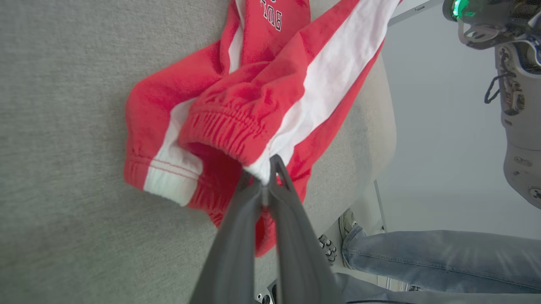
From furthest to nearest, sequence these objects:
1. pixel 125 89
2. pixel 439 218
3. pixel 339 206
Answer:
1. pixel 439 218
2. pixel 339 206
3. pixel 125 89

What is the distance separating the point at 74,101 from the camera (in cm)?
11.1

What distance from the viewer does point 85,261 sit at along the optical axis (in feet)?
0.366

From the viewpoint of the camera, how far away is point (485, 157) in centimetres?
86.3

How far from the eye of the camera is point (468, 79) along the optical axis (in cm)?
82.7

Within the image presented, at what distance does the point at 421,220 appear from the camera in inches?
45.62

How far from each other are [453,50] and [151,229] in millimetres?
1207

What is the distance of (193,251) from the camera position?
0.156 meters

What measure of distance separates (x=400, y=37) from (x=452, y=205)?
0.890 metres

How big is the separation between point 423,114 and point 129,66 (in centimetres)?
125.0

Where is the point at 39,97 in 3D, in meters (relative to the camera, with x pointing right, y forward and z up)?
(-0.120, 0.101, 0.026)

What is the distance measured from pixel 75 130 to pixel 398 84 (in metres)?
1.278

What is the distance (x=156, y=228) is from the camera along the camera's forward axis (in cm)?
13.8

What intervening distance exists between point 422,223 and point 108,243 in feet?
4.832

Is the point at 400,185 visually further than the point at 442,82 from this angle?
Yes

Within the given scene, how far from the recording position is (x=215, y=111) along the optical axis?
0.100 meters

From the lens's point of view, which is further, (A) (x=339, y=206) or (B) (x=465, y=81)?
(B) (x=465, y=81)

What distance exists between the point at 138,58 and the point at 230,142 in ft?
0.329

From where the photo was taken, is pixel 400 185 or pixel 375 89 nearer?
pixel 375 89

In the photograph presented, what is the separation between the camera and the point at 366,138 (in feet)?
1.342

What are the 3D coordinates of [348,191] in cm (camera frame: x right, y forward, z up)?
(13.2, 34.4, -7.4)

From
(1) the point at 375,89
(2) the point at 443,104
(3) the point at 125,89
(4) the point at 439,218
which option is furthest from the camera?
(4) the point at 439,218

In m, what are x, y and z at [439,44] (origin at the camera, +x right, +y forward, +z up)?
(0.769, 0.901, 0.467)
